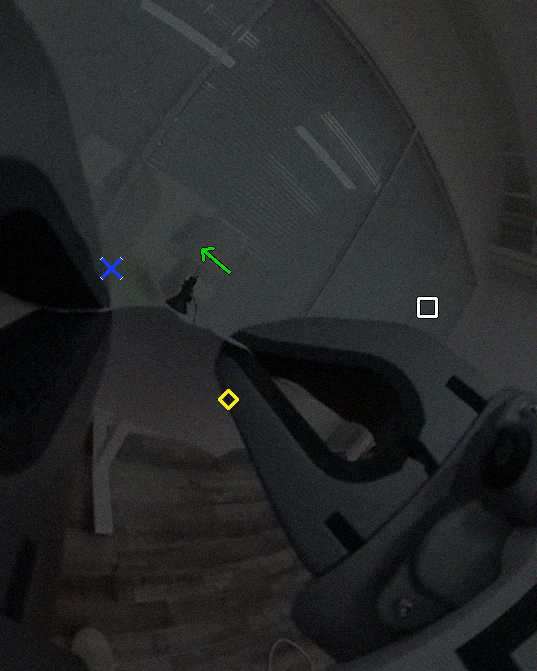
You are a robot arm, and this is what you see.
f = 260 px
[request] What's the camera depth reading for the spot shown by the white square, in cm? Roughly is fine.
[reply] 177 centimetres
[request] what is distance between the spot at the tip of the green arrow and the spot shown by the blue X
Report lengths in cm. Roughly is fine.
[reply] 32 centimetres
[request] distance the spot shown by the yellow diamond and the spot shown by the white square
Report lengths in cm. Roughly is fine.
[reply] 205 centimetres
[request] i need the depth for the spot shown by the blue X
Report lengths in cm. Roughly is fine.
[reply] 72 centimetres
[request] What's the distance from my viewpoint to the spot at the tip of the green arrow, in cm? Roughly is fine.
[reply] 70 centimetres
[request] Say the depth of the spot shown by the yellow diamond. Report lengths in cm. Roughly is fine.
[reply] 11 centimetres
